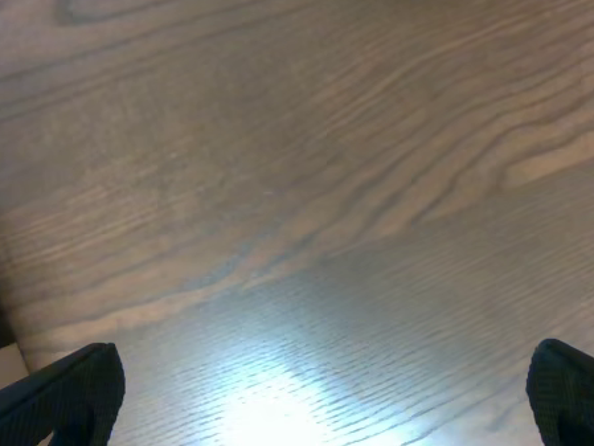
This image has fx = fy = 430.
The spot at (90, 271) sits 359 mm from the camera.
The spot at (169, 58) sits 343 mm from the camera.
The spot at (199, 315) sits 353 mm from the camera.
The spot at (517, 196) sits 325 mm from the camera.
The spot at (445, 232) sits 331 mm from the camera.
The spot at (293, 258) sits 344 mm from the camera.
